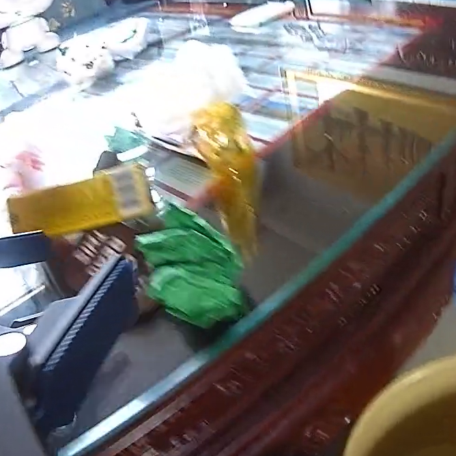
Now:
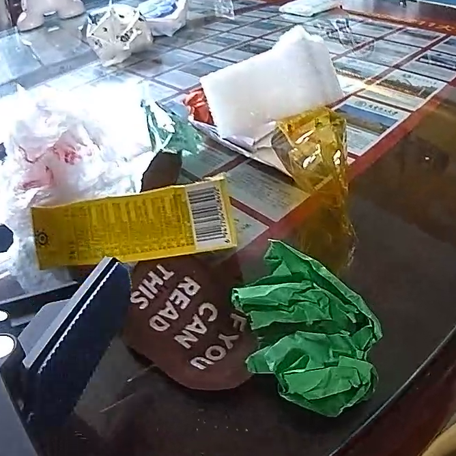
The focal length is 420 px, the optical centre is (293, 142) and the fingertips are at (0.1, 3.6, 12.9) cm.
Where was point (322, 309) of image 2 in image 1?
[201, 249]
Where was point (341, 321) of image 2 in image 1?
[214, 257]
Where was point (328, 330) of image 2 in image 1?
[206, 265]
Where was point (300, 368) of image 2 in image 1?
[176, 287]
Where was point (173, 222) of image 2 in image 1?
[105, 199]
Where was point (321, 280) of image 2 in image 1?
[200, 228]
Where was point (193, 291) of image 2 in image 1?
[121, 248]
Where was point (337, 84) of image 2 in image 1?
[241, 82]
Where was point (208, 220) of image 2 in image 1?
[127, 195]
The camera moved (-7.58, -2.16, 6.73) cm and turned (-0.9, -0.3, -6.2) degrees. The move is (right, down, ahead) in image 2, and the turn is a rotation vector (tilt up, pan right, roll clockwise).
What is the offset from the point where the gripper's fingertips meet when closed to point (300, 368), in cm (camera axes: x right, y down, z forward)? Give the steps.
In image 1: (176, 287)
Lens distortion: too large to triangulate
Depth by eye ≈ 15.5 cm
Right of the camera ≈ 0.3 cm
Down from the camera ≈ 9.3 cm
Offset = (right, down, depth) − fingertips = (0.3, 9.3, 15.5) − (0.1, 3.6, 12.9) = (0.2, 5.7, 2.6) cm
Between the fingers? no
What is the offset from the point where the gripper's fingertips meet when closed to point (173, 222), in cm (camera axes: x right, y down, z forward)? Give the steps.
In image 1: (105, 199)
Lens distortion: too large to triangulate
Depth by eye ≈ 21.9 cm
Right of the camera ≈ -6.6 cm
Down from the camera ≈ 4.4 cm
Offset = (right, down, depth) − fingertips = (-6.6, 4.4, 21.9) − (0.1, 3.6, 12.9) = (-6.7, 0.8, 9.0) cm
Between the fingers? no
